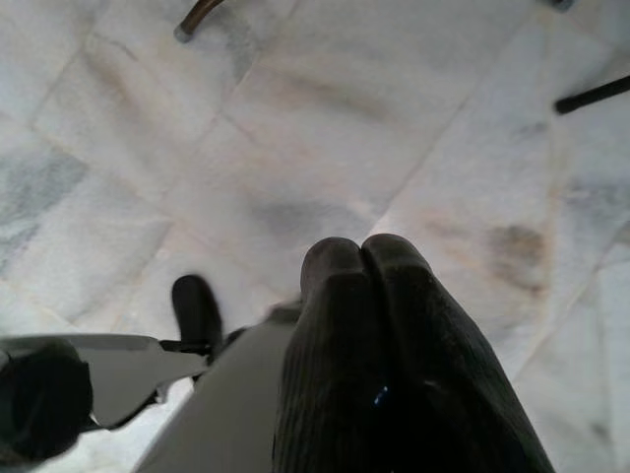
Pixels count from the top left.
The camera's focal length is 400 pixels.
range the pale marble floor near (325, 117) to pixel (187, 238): 30.1 cm
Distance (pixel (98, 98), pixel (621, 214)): 88.4 cm
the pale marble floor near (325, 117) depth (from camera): 64.7 cm
